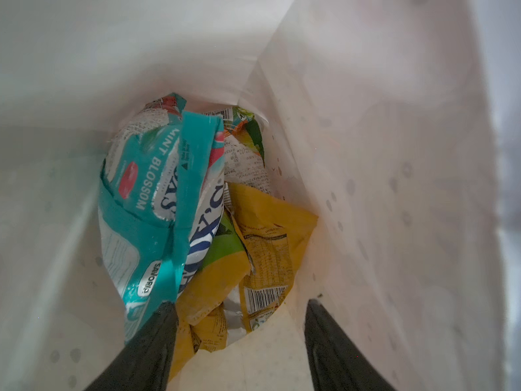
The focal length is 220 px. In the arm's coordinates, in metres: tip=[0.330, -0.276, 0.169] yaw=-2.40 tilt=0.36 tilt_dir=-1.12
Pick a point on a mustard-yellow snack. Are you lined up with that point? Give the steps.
Mustard-yellow snack: at (271, 240)
Spot straight below the gripper: (226, 257)
Error right in the picture ≈ 0.034 m
Error up in the picture ≈ 0.006 m
Picture right, in the arm's axes = (cos(yaw), sin(yaw)) = (cos(-2.40), sin(-2.40)) = (-0.737, -0.675)
Picture up, in the arm's axes = (-sin(yaw), cos(yaw)) = (0.675, -0.737)
Move = error right × picture right + error up × picture up = 0.034 × (-0.737, -0.675) + 0.006 × (0.675, -0.737) = (-0.021, -0.027) m
Goal = tip + move = (0.330, -0.276) + (-0.021, -0.027) = (0.309, -0.303) m
Length of the move = √((-0.021)² + (-0.027)²) = 0.034 m
Lined up (within 0.02 m)? 0.034 ≥ 0.02, so no
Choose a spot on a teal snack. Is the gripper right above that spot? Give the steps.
Teal snack: at (150, 206)
Spot straight below the gripper: (226, 257)
Error right in the picture ≈ -0.038 m
Error up in the picture ≈ 0.042 m
Picture right, in the arm's axes = (cos(yaw), sin(yaw)) = (cos(-2.40), sin(-2.40)) = (-0.737, -0.675)
Picture up, in the arm's axes = (-sin(yaw), cos(yaw)) = (0.675, -0.737)
Move = error right × picture right + error up × picture up = -0.038 × (-0.737, -0.675) + 0.042 × (0.675, -0.737) = (0.056, -0.005) m
Goal = tip + move = (0.330, -0.276) + (0.056, -0.005) = (0.386, -0.281) m
Length of the move = √(0.056² + (-0.005)²) = 0.056 m
Lined up (within 0.02 m)? 0.056 ≥ 0.02, so no
